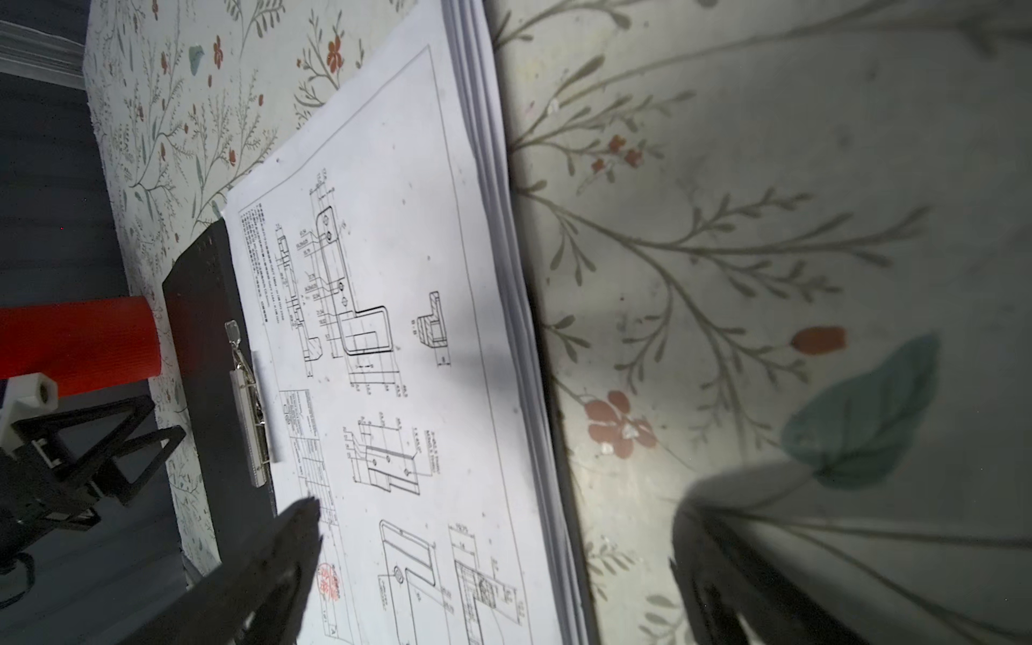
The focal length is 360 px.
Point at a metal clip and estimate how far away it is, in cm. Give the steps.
Pixel: (245, 384)
Edge pixels: (231, 320), (264, 483)
Size in the image = sqrt((264 - 231)^2 + (483 - 320)^2) = 166 px
Real size ≈ 11.3 cm
Depth = focal length * real size / size in the image = 360 * 11.3 / 166 = 24.5 cm
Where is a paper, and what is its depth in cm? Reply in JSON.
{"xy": [356, 220], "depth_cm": 15.5}
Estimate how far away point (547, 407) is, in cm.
11.5
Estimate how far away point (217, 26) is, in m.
0.230
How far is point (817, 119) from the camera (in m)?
0.069
